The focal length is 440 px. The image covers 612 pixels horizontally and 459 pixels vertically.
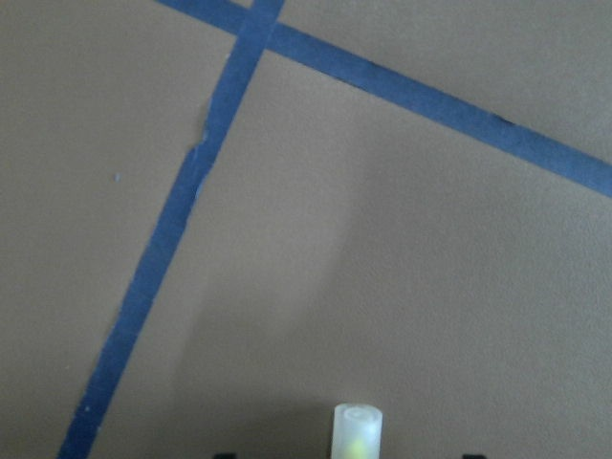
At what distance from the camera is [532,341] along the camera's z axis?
15.2 centimetres

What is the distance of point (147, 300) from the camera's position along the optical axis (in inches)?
6.06

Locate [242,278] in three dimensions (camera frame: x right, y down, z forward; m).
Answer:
(-0.022, 0.018, 0.153)

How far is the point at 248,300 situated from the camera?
0.15 meters

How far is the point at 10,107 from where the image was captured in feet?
0.51

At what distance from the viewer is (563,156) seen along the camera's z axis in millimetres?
151

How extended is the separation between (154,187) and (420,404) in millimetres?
119

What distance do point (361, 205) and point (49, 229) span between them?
109mm

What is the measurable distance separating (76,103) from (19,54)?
0.03m

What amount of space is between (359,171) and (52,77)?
0.11 metres

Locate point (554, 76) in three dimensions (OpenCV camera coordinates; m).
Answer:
(0.085, -0.052, 0.151)

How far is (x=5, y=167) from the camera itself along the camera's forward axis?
0.15 metres

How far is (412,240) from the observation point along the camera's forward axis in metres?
0.15

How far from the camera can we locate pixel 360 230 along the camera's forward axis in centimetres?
15.3

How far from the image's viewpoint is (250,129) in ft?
0.50

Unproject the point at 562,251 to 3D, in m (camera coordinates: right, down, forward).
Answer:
(0.088, 0.008, 0.152)

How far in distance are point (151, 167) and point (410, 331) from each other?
0.348 feet

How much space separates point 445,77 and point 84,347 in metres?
0.16
